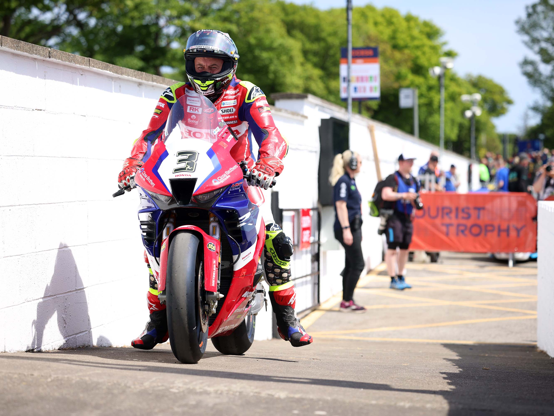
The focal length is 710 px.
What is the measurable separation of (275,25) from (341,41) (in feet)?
32.6

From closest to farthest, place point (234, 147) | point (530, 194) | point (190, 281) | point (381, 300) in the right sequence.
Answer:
point (190, 281)
point (234, 147)
point (381, 300)
point (530, 194)

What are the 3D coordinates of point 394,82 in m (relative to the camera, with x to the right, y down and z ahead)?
(9.93, -10.60, 60.28)

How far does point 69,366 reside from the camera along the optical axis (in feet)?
11.5

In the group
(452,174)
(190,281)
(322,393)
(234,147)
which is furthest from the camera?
(452,174)

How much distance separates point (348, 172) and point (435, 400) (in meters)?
6.30

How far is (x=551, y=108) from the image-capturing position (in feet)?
161

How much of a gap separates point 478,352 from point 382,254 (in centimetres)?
877

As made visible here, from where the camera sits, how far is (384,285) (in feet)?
38.9

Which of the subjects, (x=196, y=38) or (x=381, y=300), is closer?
(x=196, y=38)

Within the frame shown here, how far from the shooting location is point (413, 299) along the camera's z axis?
10.3 m

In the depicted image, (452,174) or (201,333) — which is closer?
(201,333)

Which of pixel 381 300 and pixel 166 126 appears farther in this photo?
pixel 381 300

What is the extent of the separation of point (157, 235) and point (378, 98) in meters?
12.1

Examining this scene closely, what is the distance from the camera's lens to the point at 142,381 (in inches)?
124

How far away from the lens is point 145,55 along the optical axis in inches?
1481

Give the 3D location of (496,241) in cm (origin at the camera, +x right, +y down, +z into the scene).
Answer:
(449, 68, 1457)

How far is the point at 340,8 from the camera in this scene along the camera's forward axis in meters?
62.7

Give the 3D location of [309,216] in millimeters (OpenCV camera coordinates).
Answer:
(408, 107, 8958)

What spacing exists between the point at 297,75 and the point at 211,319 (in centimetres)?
4168

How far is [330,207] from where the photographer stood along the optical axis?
997cm

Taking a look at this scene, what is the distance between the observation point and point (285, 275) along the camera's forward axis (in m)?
5.14

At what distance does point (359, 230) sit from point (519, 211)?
6.53 m
